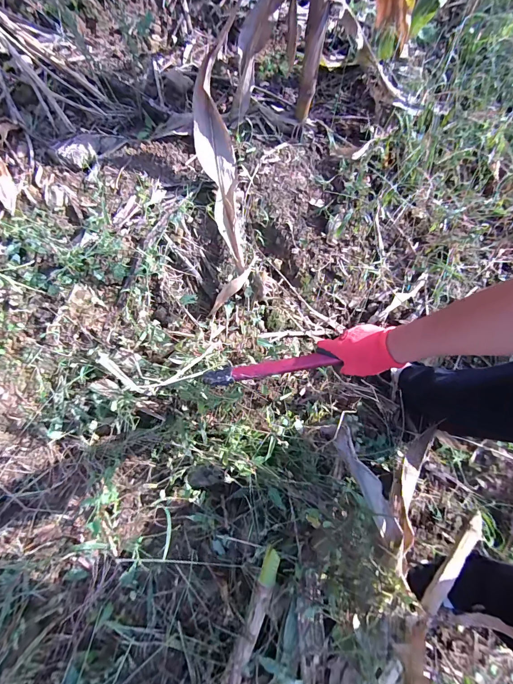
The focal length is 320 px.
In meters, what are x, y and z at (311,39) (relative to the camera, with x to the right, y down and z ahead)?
(0.121, -0.685, 0.672)

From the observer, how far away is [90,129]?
80.8cm

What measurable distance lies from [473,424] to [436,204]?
0.63 meters

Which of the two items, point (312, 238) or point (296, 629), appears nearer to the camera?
point (296, 629)

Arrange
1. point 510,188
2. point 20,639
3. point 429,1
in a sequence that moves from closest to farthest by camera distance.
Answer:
point 20,639 < point 429,1 < point 510,188

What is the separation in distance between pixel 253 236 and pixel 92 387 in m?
0.55

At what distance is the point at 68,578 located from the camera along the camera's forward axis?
2.365 ft

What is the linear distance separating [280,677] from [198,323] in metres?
0.65

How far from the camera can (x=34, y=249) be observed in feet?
2.31

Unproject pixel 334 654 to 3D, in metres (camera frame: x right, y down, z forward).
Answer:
(0.137, 0.557, 0.645)

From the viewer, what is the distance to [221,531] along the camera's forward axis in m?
0.72

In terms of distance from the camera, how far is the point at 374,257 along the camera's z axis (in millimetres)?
956

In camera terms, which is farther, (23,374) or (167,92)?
(167,92)

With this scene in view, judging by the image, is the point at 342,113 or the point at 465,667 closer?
the point at 465,667

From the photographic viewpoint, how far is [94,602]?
70.4cm

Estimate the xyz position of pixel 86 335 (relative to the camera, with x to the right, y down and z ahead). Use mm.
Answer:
(-387, -21, 714)

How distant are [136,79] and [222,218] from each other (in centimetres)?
53.5

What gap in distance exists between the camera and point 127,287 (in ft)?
2.39

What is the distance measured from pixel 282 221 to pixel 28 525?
37.45 inches

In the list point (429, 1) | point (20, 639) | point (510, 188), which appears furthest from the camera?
point (510, 188)

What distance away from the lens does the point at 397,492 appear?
79.1 cm

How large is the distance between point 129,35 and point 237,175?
0.60m

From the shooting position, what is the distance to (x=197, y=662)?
653 millimetres
